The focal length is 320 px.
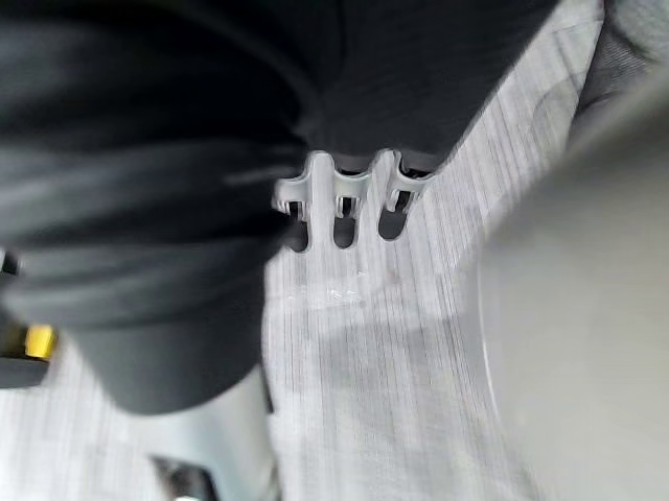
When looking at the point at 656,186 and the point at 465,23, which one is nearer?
the point at 465,23

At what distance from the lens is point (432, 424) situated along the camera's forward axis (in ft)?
1.683

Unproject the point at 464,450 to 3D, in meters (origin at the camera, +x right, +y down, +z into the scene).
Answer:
(0.214, 0.288, 0.485)

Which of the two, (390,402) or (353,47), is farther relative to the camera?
(390,402)

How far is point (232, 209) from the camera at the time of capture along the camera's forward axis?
5.3 cm

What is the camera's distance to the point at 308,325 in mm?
652

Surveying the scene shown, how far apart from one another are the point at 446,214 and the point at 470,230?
5.3 cm

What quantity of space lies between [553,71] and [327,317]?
63.8 cm

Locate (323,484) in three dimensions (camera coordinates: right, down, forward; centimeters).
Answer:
(-0.3, 39.1, 55.7)

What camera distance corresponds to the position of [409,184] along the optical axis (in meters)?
0.131

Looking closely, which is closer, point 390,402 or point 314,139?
point 314,139

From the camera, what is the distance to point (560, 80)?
0.581m

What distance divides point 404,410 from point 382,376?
0.212 ft

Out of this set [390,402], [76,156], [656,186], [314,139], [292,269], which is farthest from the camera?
[292,269]

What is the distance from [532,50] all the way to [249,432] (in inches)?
32.77

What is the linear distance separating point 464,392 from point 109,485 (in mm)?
844

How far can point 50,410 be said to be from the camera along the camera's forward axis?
89.8cm

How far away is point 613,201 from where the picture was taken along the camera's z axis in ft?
0.471

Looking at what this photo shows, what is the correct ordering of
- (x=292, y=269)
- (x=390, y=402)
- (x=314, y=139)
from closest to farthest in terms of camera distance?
(x=314, y=139), (x=390, y=402), (x=292, y=269)

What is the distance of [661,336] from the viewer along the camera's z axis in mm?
129

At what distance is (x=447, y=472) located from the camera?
1.596 feet

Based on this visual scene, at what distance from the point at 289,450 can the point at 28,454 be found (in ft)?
2.833

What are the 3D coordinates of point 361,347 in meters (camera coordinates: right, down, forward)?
(0.068, 0.158, 0.595)
